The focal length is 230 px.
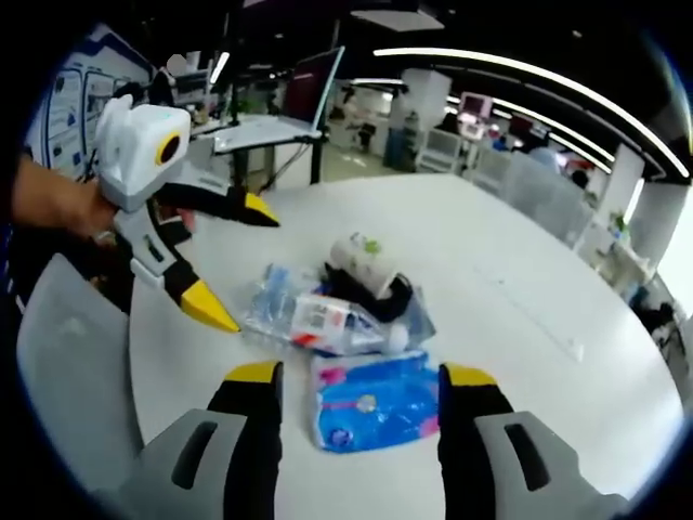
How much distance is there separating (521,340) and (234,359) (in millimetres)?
397

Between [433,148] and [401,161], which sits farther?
[401,161]

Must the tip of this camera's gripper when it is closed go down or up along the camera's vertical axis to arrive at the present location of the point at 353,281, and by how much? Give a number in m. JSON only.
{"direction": "up", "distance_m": 0.033}

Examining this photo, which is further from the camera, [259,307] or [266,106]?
[266,106]

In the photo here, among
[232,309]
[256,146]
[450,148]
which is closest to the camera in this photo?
[232,309]

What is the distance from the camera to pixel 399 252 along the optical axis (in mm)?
405

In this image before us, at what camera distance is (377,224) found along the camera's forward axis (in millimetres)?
471

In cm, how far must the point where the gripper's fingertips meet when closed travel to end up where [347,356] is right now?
11.9

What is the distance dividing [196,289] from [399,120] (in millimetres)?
3915

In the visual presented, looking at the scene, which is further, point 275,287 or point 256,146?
point 256,146

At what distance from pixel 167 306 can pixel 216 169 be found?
1.578m

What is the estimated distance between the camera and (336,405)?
0.173 metres

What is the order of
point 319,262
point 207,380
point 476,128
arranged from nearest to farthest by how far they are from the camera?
point 207,380
point 319,262
point 476,128

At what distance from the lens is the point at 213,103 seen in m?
2.813

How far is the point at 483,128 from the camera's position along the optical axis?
247.8 centimetres

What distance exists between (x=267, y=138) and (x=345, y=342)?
1.596 ft

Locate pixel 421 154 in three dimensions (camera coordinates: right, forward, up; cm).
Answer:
(80.0, 254.3, 134.8)

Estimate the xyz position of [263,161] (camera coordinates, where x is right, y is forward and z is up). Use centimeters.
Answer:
(-85.2, 182.9, 92.4)

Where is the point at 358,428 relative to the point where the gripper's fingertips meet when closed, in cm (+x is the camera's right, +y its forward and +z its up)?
(-1.0, 4.0, -9.3)

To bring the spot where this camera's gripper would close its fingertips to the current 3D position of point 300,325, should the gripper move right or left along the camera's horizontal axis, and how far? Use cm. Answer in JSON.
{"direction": "left", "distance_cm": 6.4}

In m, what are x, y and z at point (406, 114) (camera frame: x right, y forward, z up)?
(0.805, 3.118, 2.427)

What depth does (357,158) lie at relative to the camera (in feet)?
12.000

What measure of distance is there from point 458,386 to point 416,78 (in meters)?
5.693

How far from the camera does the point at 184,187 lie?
0.510ft

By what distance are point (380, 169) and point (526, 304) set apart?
3.324 m

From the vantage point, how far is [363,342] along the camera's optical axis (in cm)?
21.8

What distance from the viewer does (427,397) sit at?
188 mm
